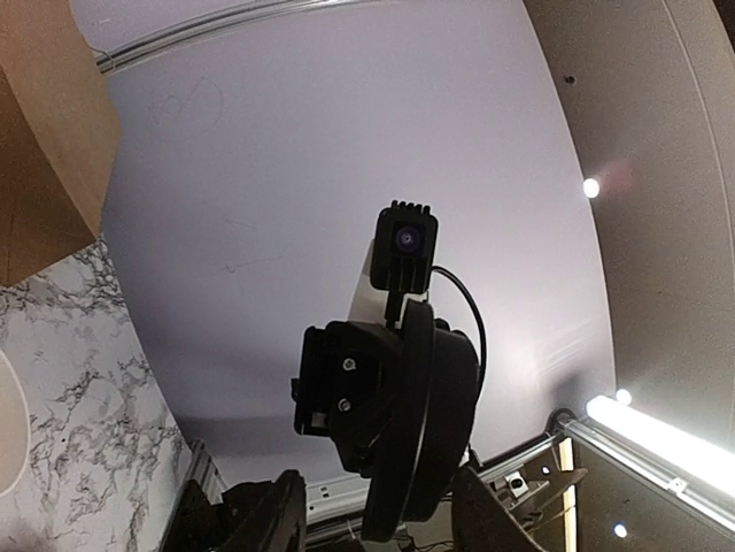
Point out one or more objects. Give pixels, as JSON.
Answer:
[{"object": "lid", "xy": [9, 423]}]

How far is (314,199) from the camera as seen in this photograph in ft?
2.136

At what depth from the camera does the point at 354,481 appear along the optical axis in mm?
700

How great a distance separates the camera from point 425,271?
0.232 meters

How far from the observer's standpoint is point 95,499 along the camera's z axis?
28.1 centimetres

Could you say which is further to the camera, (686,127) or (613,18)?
(613,18)

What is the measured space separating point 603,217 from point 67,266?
231.5cm

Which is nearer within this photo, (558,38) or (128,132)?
(128,132)

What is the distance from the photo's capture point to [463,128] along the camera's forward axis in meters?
0.696

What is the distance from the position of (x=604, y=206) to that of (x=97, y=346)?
2273 millimetres

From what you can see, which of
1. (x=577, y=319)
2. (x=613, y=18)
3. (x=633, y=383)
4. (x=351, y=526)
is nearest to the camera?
(x=351, y=526)

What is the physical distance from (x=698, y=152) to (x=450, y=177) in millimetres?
1407

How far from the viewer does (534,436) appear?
0.797 metres

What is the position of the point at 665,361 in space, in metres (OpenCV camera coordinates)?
(1.621, 0.433, 1.719)

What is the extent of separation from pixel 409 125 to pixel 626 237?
1.729 meters

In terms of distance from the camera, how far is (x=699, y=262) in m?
1.377

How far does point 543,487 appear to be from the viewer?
0.721m

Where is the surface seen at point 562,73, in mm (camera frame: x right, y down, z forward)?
(1055, -1184, 1794)
